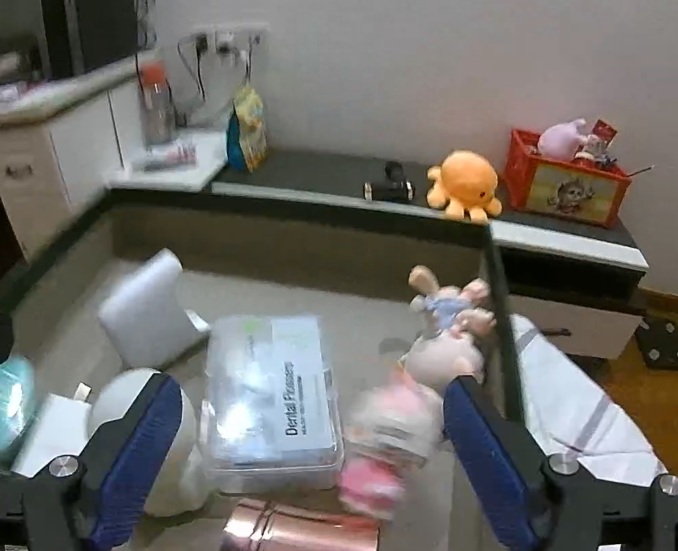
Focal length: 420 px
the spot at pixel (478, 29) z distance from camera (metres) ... 0.946
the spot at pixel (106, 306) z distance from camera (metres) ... 0.191
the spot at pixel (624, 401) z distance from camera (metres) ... 0.985
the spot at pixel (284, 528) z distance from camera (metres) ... 0.124
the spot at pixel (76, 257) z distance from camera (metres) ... 0.249
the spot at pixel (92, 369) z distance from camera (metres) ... 0.215
